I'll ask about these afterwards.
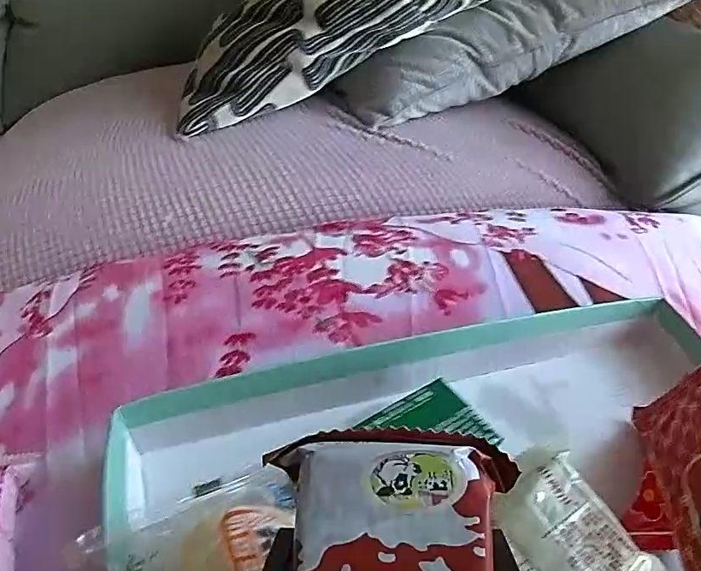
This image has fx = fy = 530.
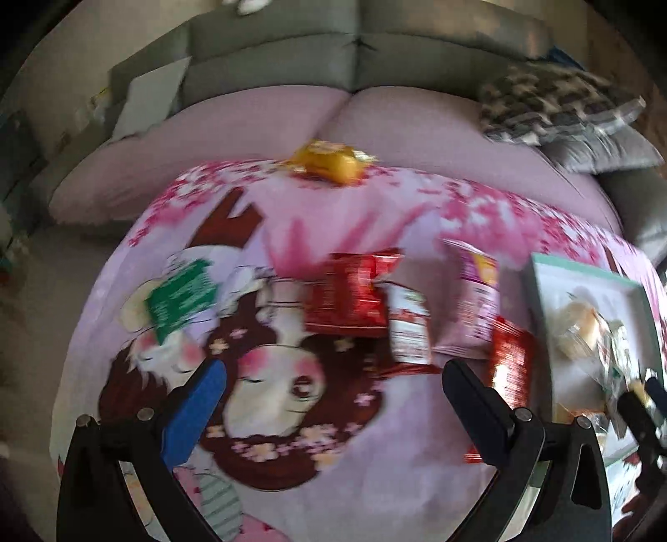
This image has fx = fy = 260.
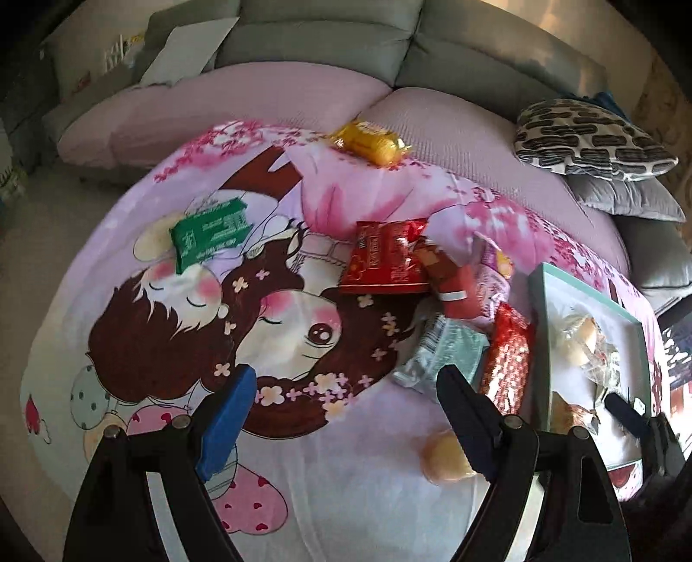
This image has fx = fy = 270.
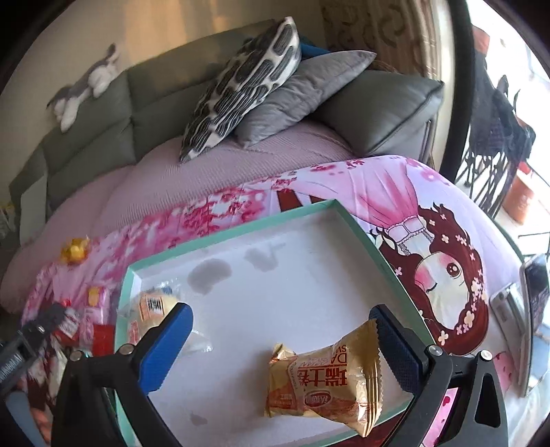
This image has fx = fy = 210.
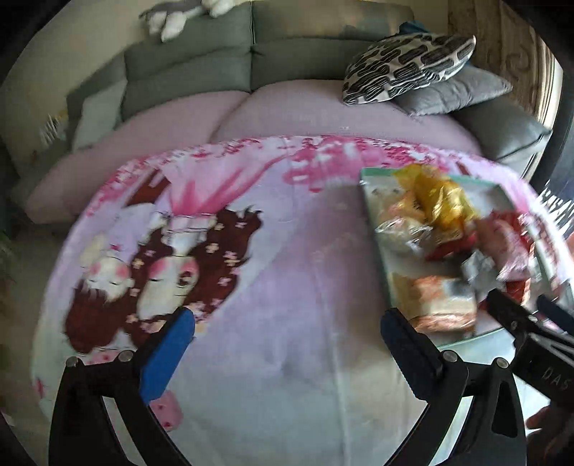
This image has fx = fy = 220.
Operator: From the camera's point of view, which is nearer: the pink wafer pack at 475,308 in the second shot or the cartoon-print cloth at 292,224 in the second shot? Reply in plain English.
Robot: The pink wafer pack is closer.
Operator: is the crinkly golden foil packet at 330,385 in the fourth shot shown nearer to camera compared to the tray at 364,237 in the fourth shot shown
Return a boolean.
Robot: True
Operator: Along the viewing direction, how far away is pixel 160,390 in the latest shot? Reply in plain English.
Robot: Roughly 6.2 cm.
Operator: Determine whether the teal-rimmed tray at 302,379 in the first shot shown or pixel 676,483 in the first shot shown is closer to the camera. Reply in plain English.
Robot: That's pixel 676,483 in the first shot shown.
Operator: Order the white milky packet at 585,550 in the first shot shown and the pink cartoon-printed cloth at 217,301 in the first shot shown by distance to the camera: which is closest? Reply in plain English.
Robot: Pretty sure it's the white milky packet.
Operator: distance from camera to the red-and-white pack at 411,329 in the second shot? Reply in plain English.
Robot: 18.0 cm, roughly.
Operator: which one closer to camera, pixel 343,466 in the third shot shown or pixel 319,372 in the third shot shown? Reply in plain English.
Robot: Pixel 343,466 in the third shot shown.
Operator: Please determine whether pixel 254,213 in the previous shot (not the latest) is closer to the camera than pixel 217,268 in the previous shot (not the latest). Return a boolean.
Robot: False
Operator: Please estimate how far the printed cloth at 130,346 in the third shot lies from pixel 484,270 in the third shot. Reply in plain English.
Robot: About 32.3 cm apart.
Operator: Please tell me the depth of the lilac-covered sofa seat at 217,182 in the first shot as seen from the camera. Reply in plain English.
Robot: About 39.8 cm.
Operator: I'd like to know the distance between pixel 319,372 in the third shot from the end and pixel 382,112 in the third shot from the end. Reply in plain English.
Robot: Estimated: 52.8 cm.
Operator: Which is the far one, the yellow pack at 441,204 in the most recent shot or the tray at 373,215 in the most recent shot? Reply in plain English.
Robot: The tray is deeper.
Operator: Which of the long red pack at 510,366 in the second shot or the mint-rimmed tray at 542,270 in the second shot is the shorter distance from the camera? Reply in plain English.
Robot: The long red pack, it seems.
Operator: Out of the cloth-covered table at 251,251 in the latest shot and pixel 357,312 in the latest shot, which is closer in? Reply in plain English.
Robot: Pixel 357,312 in the latest shot is nearer.
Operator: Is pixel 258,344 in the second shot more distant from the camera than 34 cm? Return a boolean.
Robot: False
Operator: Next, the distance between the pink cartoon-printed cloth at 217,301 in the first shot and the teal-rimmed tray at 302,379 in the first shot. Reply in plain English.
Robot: I get 9.2 cm.
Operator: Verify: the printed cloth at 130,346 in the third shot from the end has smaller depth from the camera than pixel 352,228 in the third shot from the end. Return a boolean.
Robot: True
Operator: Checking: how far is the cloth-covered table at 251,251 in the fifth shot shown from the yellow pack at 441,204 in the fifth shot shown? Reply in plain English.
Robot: Close to 20.4 cm.
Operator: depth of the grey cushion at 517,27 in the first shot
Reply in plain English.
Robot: 45.8 cm, roughly.
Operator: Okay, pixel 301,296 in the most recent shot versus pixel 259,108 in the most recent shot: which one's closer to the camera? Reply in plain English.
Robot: That's pixel 301,296 in the most recent shot.
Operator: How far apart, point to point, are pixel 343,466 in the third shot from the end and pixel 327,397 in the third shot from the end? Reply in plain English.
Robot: 5.4 cm
